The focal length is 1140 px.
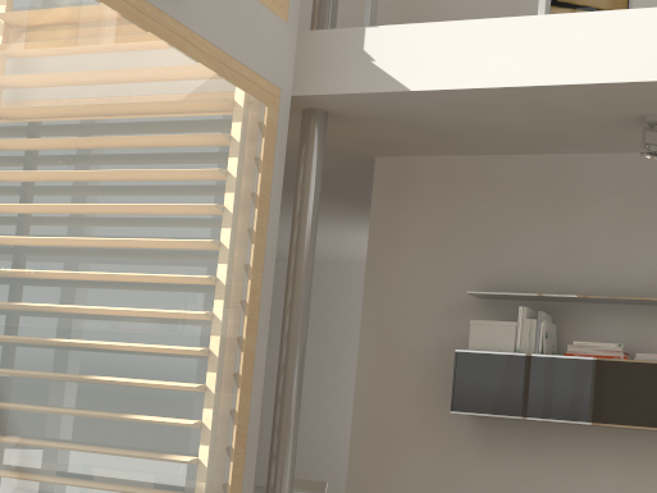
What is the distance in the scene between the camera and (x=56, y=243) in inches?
147

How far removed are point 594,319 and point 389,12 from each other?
2053 mm

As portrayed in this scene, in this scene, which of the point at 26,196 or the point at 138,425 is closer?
the point at 26,196

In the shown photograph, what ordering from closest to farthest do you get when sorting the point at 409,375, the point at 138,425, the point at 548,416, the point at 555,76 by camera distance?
the point at 138,425, the point at 555,76, the point at 548,416, the point at 409,375

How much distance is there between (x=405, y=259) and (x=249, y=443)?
1.56 metres

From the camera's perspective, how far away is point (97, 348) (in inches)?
155

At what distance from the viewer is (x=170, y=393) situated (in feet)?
14.2

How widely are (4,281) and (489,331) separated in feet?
8.66

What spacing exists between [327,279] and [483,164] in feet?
15.3

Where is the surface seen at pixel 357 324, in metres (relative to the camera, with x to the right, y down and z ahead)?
(0.27, 0.71, 10.22)

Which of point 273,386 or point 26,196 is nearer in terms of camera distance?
point 26,196

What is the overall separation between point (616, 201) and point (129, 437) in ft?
9.04

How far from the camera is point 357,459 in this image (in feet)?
19.4

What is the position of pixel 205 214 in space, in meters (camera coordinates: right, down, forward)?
(-0.49, -0.12, 4.55)

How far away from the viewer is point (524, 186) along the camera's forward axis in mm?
5794

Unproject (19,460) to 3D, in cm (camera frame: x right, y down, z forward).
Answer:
(-97, 68, 357)

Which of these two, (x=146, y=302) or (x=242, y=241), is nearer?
(x=146, y=302)

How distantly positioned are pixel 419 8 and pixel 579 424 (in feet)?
7.96

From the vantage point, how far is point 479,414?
5370 millimetres

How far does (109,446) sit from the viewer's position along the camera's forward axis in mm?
3986

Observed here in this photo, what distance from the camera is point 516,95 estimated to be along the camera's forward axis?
4851 millimetres

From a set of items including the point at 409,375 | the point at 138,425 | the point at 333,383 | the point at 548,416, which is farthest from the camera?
the point at 333,383

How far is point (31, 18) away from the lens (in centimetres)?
362
